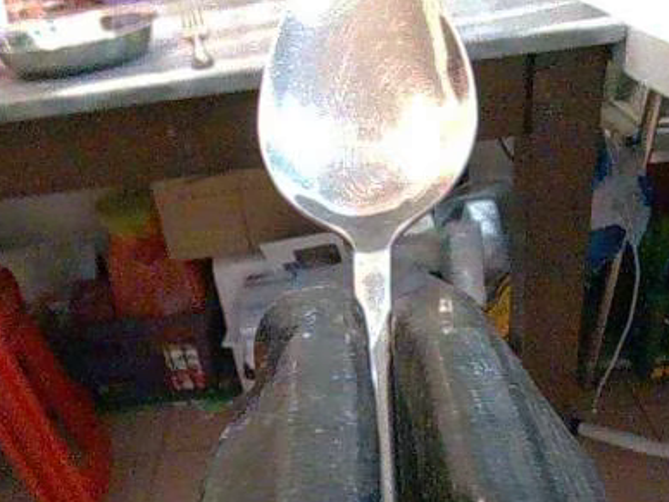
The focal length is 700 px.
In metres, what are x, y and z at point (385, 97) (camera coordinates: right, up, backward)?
(0.009, 0.026, -0.124)

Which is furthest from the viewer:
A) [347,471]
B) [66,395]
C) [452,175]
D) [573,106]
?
[66,395]

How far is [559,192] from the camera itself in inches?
26.67

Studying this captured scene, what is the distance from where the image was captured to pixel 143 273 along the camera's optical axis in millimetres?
1252

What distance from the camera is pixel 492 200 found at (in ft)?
4.136

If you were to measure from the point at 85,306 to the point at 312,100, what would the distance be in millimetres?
1272

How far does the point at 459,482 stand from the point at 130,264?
124.7cm

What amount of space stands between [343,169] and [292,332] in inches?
1.72

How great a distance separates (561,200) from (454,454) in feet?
2.162

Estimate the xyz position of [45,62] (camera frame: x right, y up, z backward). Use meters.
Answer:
(-0.258, 0.167, -0.639)

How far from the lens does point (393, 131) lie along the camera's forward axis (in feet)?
0.400

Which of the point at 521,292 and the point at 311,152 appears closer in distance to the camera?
the point at 311,152

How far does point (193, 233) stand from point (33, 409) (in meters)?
0.395

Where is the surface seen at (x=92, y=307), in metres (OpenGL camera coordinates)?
(-0.453, -0.107, -1.304)

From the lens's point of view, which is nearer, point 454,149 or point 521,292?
point 454,149

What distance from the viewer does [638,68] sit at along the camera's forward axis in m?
0.558

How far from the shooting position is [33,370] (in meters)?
1.034

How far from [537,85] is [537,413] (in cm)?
59.5

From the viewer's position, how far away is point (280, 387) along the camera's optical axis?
0.071 metres

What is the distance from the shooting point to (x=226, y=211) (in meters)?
1.171

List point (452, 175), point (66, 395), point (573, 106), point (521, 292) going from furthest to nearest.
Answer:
1. point (66, 395)
2. point (521, 292)
3. point (573, 106)
4. point (452, 175)

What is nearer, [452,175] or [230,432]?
[230,432]

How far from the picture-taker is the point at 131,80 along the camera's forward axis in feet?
2.015
